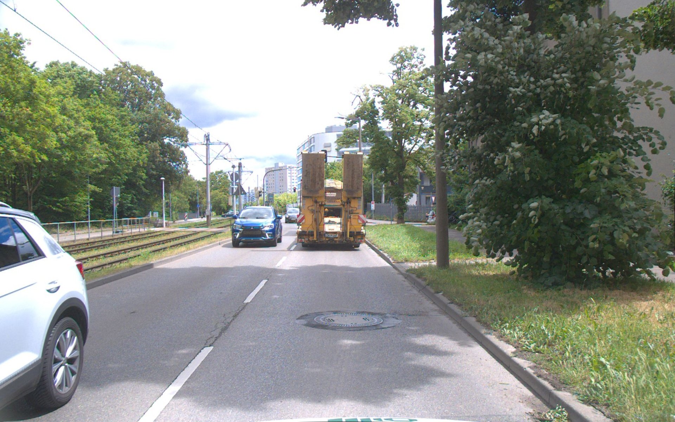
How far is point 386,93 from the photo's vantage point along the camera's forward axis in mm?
42479

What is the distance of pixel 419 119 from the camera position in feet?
133

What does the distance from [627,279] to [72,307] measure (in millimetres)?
8740

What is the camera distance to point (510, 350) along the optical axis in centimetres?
578

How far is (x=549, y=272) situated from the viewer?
9.31 meters

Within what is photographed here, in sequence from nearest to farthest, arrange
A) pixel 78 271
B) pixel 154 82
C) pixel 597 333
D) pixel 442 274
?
pixel 78 271 → pixel 597 333 → pixel 442 274 → pixel 154 82

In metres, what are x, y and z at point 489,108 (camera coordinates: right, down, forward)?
(2.47, -1.58, 9.55)

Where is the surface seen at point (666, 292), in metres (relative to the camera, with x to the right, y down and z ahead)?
(4.78, 1.19, 8.38)

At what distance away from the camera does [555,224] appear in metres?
9.05

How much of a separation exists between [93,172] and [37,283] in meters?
48.4

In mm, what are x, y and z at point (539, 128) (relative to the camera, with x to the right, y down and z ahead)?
(2847, -1084, 8226)

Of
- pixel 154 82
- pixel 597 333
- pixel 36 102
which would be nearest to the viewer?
pixel 597 333

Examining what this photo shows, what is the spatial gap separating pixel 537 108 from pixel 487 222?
198 cm

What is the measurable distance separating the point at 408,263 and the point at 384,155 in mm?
28550

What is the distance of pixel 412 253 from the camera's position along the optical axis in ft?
53.7

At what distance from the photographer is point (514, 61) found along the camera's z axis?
958 cm

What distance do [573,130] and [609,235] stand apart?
1.59 metres

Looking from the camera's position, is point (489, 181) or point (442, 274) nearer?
point (489, 181)

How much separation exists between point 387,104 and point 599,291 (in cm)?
3428

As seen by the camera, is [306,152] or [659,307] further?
[306,152]

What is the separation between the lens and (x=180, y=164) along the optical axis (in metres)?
67.5

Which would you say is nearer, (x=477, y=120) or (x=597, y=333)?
(x=597, y=333)

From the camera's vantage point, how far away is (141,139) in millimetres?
68429
